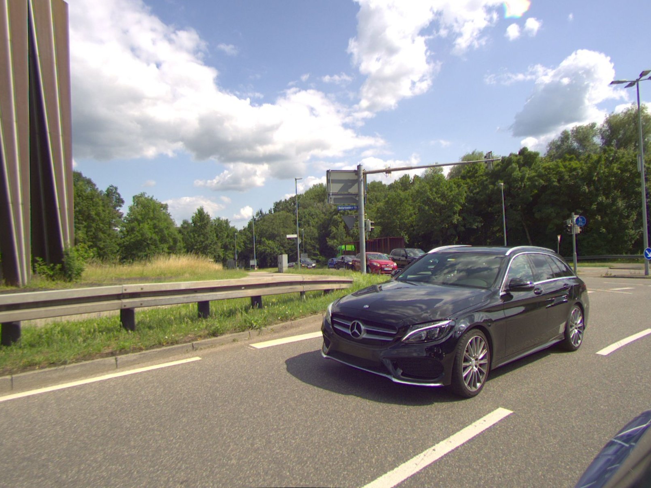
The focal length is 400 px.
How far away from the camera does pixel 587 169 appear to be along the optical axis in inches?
1796

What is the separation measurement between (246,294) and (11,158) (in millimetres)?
12932

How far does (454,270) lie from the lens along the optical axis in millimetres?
6219

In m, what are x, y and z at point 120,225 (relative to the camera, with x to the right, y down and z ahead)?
(-34.06, -2.96, 65.04)

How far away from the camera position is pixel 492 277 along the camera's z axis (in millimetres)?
5841

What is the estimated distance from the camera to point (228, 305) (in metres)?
8.22

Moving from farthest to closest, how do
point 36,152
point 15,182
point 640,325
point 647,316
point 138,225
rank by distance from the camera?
1. point 138,225
2. point 36,152
3. point 15,182
4. point 647,316
5. point 640,325

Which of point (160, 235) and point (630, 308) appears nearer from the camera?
point (630, 308)

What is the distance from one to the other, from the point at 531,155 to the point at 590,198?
8.40m

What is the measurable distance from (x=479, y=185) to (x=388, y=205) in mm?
14995

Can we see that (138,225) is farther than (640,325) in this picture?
Yes

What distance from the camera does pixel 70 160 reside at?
16.6 m

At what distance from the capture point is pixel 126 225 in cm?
6607

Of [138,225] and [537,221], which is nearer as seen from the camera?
[537,221]

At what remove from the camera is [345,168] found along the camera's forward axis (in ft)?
68.0

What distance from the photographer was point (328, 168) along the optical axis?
20.6m

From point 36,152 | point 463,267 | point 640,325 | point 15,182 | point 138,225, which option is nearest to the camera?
point 463,267

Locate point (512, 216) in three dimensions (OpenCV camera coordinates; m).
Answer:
(21.12, -2.99, 47.23)

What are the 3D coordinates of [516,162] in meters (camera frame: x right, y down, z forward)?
(21.46, -8.81, 46.95)

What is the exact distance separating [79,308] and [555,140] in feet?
230

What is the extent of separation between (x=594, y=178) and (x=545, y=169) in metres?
4.69

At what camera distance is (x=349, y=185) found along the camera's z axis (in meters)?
20.8

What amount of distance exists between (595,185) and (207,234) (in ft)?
203
